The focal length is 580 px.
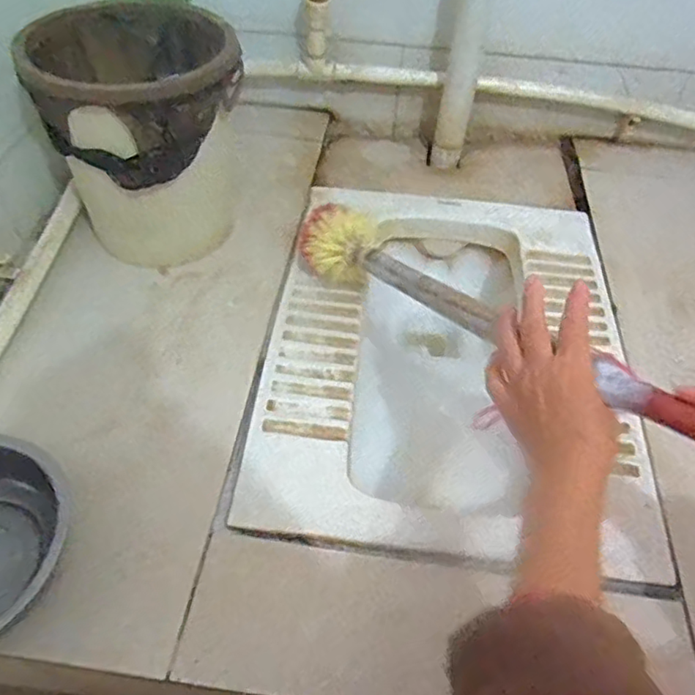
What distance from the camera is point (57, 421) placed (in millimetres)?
593

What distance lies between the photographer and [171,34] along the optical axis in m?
0.703

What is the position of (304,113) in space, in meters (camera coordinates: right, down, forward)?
(-0.075, -0.406, 1.014)

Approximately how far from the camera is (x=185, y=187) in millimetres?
768

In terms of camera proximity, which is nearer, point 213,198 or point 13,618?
point 13,618

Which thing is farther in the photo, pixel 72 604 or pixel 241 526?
pixel 241 526

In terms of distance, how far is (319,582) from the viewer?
50.2 centimetres

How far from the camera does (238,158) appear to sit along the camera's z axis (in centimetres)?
86.9

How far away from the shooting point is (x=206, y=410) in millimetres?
612

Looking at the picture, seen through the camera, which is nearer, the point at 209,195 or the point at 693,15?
the point at 209,195

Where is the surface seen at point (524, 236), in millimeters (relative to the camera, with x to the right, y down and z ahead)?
(250, -157, 826)

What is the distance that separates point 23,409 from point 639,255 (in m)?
0.770

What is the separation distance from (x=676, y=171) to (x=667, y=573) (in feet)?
2.266

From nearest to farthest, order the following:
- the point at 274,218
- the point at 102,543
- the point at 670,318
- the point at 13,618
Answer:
the point at 13,618 < the point at 102,543 < the point at 670,318 < the point at 274,218

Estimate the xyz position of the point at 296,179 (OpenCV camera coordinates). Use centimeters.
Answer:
(-8.0, -26.1, 90.7)

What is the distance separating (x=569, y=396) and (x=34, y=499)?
1.517 feet

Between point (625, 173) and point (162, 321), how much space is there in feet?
2.458

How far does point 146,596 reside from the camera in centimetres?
48.0

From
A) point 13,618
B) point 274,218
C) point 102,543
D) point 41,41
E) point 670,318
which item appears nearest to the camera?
point 13,618

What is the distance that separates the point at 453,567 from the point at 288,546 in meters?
0.147

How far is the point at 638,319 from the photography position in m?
0.725

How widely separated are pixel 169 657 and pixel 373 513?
0.208 meters

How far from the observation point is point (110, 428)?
595mm
